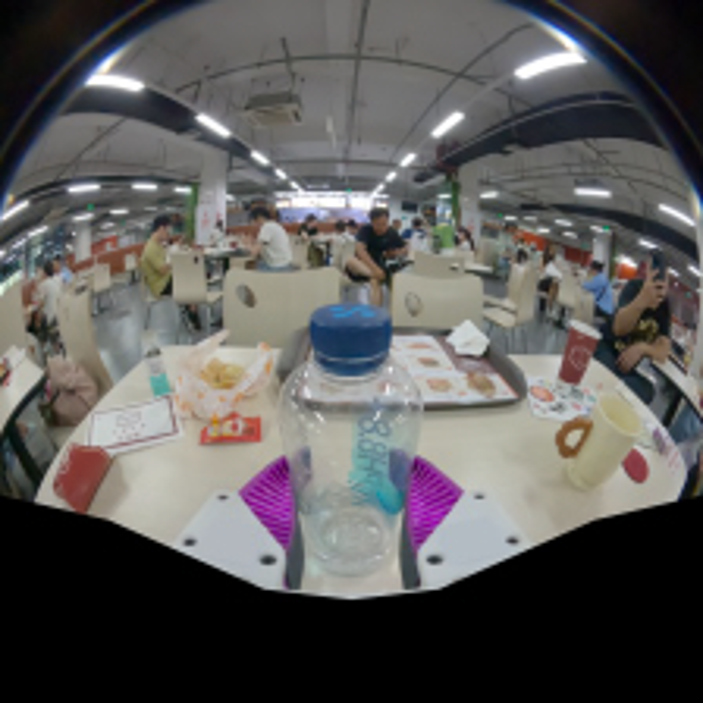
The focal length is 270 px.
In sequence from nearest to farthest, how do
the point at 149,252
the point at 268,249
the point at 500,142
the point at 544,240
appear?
the point at 149,252 < the point at 268,249 < the point at 500,142 < the point at 544,240

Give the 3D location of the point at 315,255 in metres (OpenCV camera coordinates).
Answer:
(-0.574, -1.429, 3.970)

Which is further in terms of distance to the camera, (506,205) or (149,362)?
(506,205)

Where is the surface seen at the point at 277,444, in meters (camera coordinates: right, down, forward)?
(-0.091, 0.113, 0.307)

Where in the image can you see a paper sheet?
(133, 418)

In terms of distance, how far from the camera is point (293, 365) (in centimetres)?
43.2

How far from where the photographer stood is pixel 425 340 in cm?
58.9

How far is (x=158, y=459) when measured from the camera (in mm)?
247

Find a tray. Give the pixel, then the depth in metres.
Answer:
[462, 384], 0.434 metres

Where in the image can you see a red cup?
[86,475]

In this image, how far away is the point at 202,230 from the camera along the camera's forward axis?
5486mm

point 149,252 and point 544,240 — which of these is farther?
point 544,240

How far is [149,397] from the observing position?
13.82 inches

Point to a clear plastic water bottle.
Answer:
[349, 440]

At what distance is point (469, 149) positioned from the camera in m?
3.915

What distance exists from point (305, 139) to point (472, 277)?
6221mm

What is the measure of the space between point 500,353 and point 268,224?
7.959 feet

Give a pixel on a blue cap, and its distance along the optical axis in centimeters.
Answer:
[353,334], 8.4 centimeters

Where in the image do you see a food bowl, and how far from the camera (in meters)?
(227, 378), 0.362 meters

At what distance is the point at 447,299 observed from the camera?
0.771 m

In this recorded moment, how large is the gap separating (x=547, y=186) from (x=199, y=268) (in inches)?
286.99

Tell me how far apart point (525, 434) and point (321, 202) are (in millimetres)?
7125

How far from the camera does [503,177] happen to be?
4.982 m
